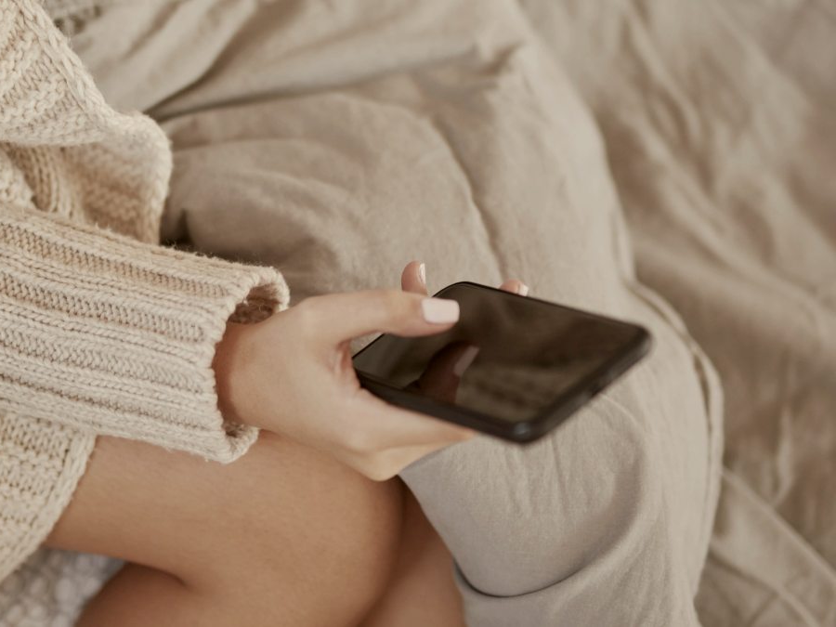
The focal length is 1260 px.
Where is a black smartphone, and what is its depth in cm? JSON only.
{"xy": [503, 362], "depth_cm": 60.4}
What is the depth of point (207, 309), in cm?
66.5
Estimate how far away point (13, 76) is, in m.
0.680
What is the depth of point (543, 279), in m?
0.786
